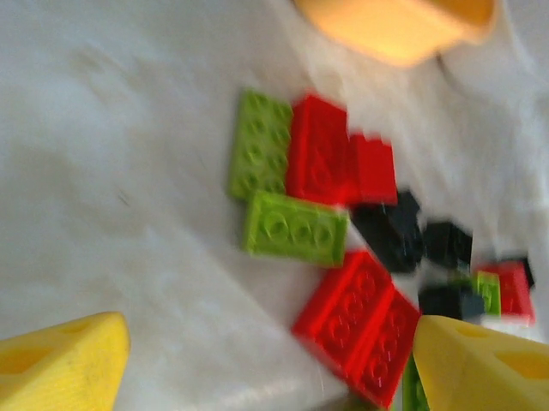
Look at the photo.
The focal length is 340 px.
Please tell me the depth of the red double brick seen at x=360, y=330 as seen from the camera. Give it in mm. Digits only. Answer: 188
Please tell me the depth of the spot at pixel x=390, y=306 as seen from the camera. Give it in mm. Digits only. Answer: 207
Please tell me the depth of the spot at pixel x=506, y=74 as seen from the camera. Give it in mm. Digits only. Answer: 288
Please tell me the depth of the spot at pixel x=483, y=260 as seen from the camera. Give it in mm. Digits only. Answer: 307
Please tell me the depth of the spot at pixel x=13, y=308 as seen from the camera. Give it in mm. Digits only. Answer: 129
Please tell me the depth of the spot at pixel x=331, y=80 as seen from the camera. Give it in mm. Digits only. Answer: 241
